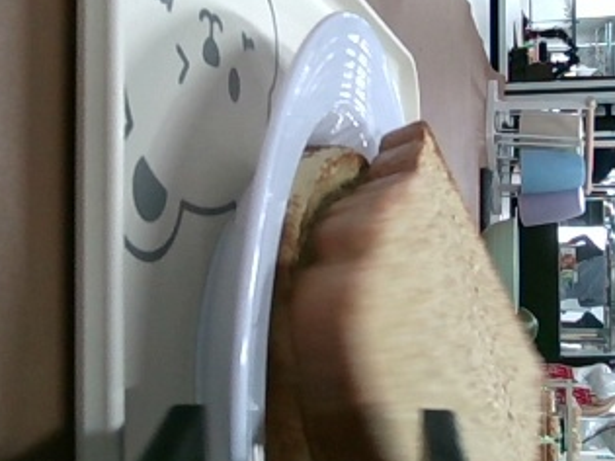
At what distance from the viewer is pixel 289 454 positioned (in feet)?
0.571

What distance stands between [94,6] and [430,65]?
0.524 metres

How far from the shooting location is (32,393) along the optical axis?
0.152 m

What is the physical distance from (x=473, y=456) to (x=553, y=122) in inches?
45.70

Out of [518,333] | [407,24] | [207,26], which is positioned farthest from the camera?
[407,24]

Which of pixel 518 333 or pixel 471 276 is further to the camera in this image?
pixel 518 333

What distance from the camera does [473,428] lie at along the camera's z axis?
0.651 ft

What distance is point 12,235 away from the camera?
5.72 inches

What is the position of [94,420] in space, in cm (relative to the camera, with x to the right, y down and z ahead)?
(-4.2, 3.8, 15.7)

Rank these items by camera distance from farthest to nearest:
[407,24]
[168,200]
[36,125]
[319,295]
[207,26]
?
[407,24]
[207,26]
[168,200]
[319,295]
[36,125]

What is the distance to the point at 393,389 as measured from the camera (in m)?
0.172

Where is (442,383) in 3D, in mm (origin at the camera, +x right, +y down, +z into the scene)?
(34, 38, 190)

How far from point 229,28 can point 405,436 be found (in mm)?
134

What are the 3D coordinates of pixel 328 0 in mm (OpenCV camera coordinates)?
(10, -102, 330)

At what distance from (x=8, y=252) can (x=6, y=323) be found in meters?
0.013

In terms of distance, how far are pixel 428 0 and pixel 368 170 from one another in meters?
0.427

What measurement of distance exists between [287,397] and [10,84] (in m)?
0.088

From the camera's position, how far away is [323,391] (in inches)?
6.65

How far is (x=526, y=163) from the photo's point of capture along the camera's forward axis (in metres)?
1.274

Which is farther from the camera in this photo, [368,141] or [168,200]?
[368,141]

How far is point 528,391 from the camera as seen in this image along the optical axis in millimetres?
254

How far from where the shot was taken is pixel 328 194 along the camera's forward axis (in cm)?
22.8

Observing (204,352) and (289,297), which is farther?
(204,352)
